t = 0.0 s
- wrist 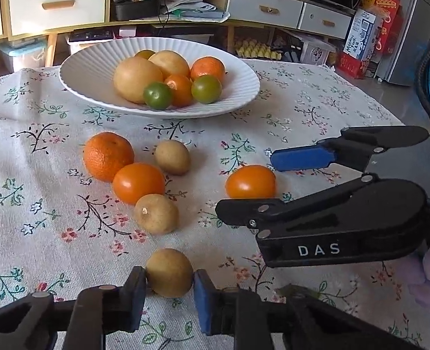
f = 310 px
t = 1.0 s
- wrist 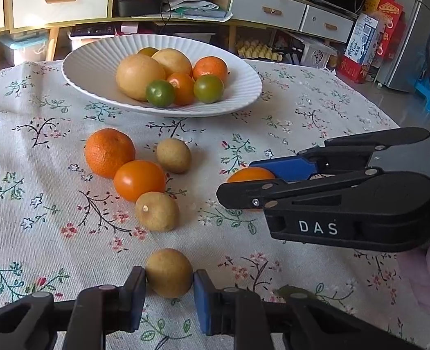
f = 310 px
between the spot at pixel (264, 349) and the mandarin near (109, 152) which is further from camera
the mandarin near (109, 152)
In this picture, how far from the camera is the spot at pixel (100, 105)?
About 29.0 cm from the camera.
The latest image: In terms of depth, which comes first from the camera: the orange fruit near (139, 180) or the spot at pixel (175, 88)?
The orange fruit near (139, 180) is the nearer one.
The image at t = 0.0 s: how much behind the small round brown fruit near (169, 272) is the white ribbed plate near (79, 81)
The white ribbed plate near (79, 81) is farther by 13.3 cm.
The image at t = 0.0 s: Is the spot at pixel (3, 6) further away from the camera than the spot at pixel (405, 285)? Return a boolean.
true
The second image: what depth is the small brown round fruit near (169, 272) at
Somewhere near 14.0 cm.
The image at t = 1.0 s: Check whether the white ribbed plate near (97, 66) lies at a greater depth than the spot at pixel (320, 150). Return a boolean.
true
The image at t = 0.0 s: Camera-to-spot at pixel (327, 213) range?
13.5 cm.
